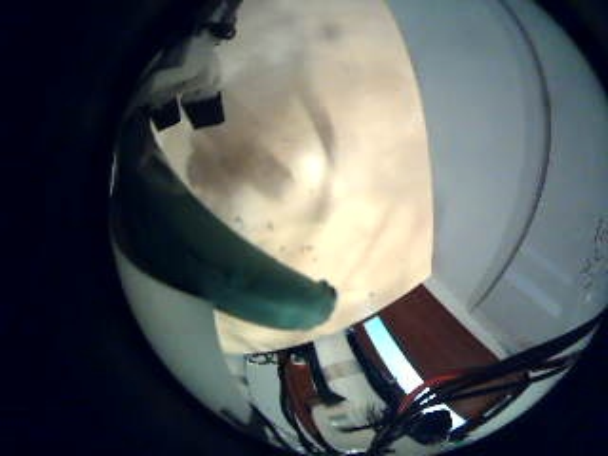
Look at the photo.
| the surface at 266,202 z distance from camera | 0.134 meters |
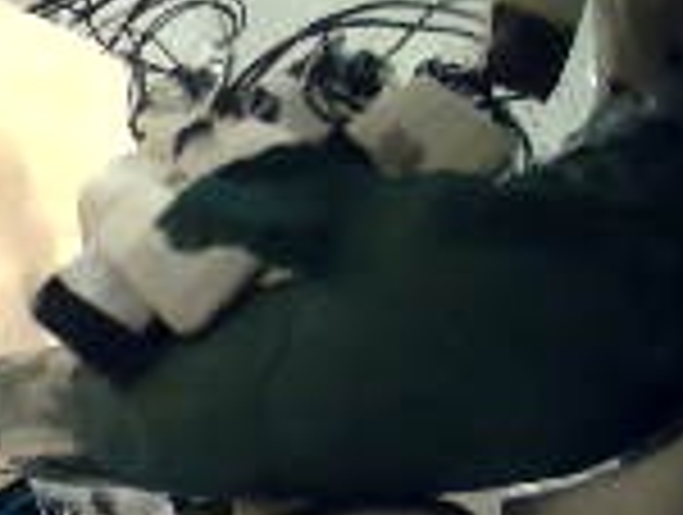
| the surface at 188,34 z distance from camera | 1.051 meters |
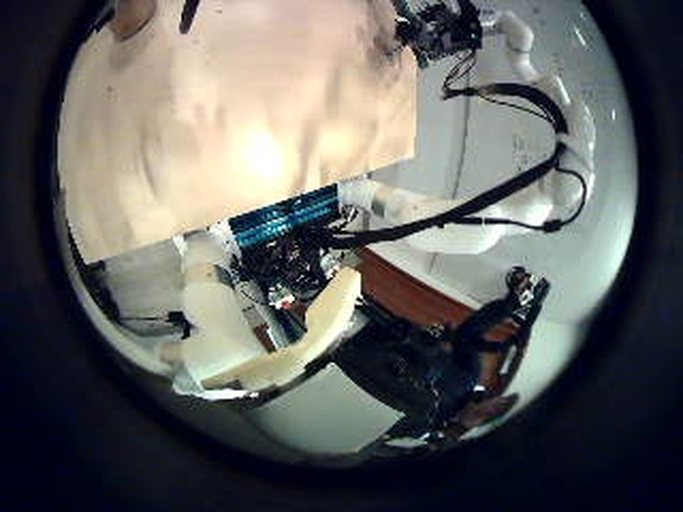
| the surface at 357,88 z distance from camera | 0.411 meters |
